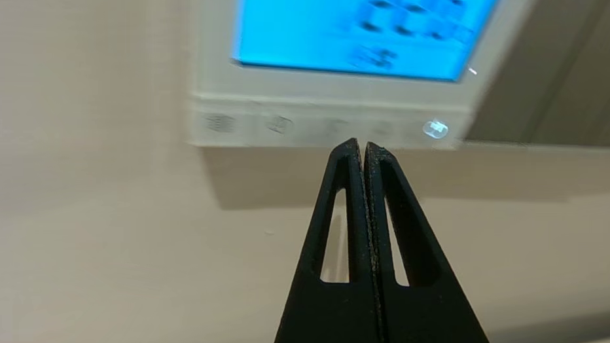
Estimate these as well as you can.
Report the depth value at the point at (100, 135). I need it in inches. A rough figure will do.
5 inches
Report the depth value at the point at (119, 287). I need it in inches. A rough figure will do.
7 inches
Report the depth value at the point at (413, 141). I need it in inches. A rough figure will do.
6 inches
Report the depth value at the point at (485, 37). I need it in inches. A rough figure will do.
5 inches
